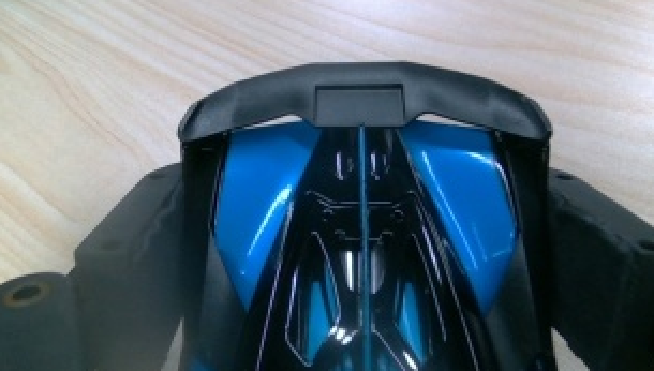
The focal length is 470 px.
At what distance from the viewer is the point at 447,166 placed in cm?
7.4

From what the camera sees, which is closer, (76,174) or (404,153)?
(404,153)

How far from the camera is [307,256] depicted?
0.072m

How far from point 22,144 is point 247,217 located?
0.126 m

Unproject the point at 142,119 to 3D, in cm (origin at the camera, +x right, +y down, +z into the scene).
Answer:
(-6.4, -2.3, 16.0)

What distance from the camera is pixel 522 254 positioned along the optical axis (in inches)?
2.87

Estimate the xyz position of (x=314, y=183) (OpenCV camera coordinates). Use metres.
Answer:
(-0.002, 0.000, 0.074)

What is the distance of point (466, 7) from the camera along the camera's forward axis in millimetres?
178

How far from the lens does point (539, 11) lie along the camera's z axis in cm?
17.3

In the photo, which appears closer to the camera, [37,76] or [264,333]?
[264,333]

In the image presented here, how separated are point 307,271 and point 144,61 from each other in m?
0.140

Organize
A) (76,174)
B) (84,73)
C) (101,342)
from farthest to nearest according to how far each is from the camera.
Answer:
(84,73), (76,174), (101,342)

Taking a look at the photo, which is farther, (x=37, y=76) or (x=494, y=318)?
(x=37, y=76)

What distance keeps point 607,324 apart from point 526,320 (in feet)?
0.038

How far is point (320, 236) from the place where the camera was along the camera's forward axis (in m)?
0.072

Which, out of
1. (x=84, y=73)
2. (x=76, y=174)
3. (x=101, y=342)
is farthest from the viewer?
(x=84, y=73)

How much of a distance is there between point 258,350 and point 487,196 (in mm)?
42

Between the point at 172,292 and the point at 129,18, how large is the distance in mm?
157

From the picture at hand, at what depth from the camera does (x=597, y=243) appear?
0.070 meters

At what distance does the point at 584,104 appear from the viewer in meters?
0.148

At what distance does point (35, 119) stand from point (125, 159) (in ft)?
0.147

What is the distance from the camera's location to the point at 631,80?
0.152 metres

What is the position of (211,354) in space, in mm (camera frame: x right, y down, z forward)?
(-17, 25, 71)
